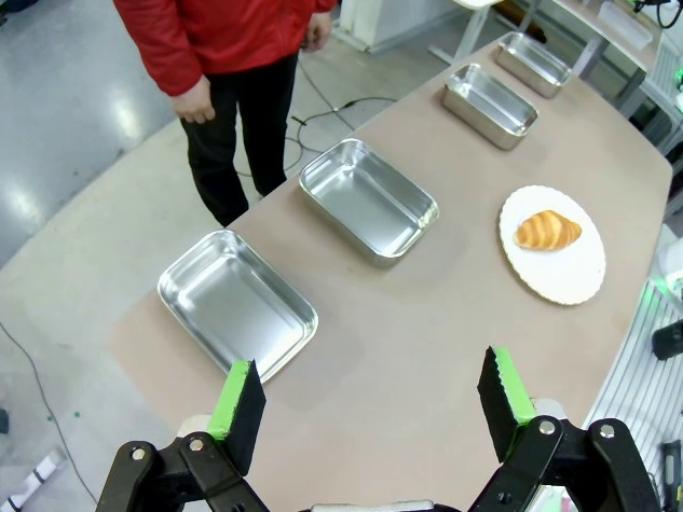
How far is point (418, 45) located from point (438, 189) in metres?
2.030

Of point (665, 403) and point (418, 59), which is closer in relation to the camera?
point (665, 403)

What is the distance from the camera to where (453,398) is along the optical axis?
0.485 m

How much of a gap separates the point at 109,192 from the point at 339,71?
53.32 inches

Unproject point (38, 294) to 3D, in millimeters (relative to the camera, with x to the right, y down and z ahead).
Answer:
(-1308, 162, 1324)

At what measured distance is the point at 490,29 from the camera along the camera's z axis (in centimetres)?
244.0

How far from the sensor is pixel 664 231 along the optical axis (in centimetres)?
84.1

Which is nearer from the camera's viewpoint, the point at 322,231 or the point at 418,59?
the point at 322,231

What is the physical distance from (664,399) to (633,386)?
127 mm

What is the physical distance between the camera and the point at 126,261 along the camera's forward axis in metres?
1.443

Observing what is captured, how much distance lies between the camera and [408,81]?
6.687 feet

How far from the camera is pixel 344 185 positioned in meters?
0.600

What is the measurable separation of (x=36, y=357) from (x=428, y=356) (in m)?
1.564

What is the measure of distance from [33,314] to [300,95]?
1.654m

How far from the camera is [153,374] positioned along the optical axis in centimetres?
44.9

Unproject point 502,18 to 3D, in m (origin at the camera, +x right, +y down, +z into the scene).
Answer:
(1.255, -1.862, 2.490)

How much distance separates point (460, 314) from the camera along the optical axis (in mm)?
538

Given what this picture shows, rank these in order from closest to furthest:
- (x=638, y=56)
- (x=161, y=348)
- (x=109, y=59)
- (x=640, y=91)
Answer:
(x=161, y=348) < (x=638, y=56) < (x=640, y=91) < (x=109, y=59)

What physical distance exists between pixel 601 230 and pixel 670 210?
1.482 metres

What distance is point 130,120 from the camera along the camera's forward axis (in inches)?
68.62

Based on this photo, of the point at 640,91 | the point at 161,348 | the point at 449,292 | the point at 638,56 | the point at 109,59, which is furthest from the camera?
the point at 109,59

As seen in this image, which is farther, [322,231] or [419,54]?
[419,54]

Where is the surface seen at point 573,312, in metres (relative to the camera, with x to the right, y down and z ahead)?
(0.380, 0.091, 0.561)
